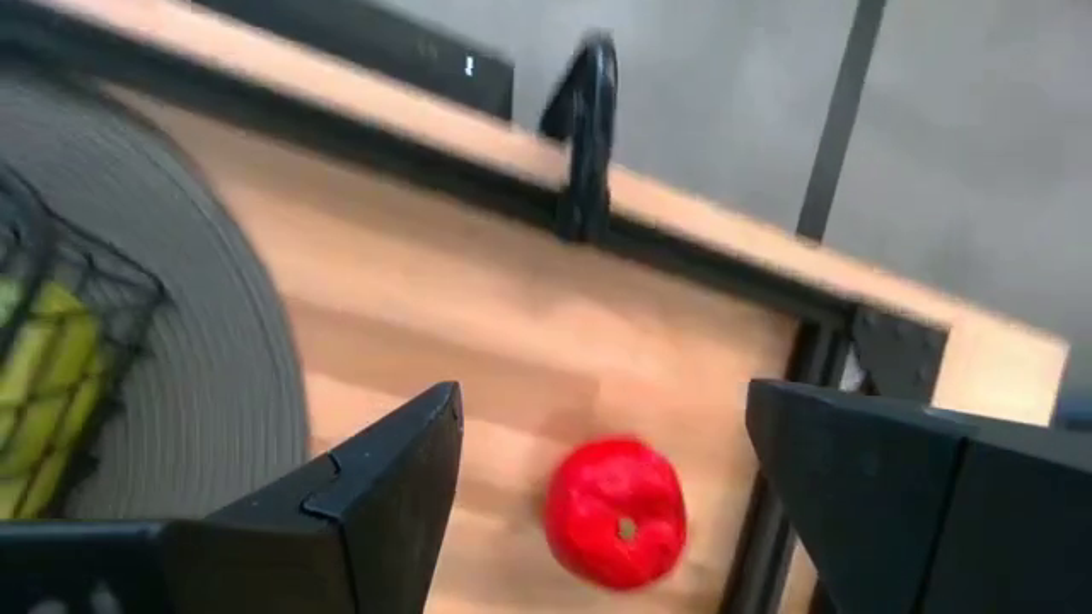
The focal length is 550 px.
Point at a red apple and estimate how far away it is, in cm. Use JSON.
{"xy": [616, 510], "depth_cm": 23.1}
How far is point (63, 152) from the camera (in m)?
0.24
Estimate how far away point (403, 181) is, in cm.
27.0
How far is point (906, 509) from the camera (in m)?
0.07
